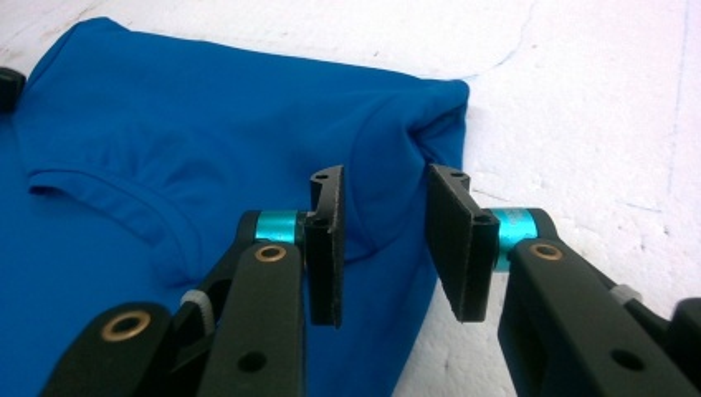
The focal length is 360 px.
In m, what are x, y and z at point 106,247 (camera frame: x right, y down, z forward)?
(-0.117, 0.024, 0.172)

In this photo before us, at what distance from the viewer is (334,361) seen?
0.110 meters

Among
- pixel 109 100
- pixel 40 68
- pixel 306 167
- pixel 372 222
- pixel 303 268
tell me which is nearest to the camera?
pixel 303 268

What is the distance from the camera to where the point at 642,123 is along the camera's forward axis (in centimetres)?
15.1

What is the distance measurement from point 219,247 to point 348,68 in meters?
0.123

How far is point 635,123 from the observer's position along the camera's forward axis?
0.498 ft

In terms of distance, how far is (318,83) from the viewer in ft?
0.670

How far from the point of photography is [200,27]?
0.933 ft

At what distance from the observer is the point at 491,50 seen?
19.7 cm

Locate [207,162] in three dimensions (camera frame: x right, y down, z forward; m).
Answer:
(-0.075, -0.018, 0.188)

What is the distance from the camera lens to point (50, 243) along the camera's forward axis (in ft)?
0.589

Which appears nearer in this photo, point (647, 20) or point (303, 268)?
point (303, 268)

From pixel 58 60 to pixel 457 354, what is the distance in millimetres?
330

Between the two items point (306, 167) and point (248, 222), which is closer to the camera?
point (248, 222)

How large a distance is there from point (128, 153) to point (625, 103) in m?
0.256

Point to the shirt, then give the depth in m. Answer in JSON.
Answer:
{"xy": [167, 124], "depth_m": 0.212}

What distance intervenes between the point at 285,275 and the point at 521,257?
4.5 cm

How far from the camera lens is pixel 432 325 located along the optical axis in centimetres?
11.9
